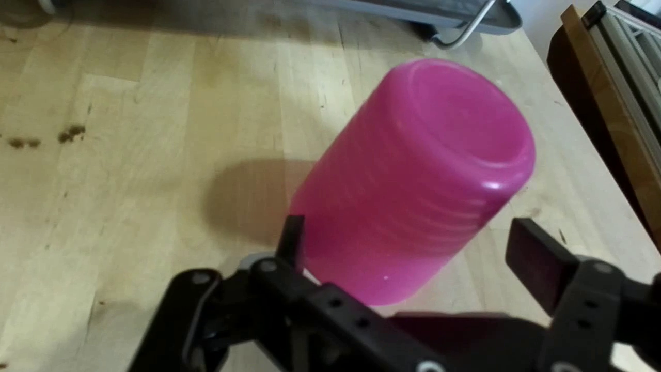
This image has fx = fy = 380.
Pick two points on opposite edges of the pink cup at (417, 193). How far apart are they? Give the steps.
True size ≈ 6.0 cm
Edges: (346, 125), (468, 241)
Size in the image = √((468 − 346)² + (241 − 125)²) = 168 px
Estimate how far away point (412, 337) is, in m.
0.085
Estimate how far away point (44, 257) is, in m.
0.135
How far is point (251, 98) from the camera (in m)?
0.210
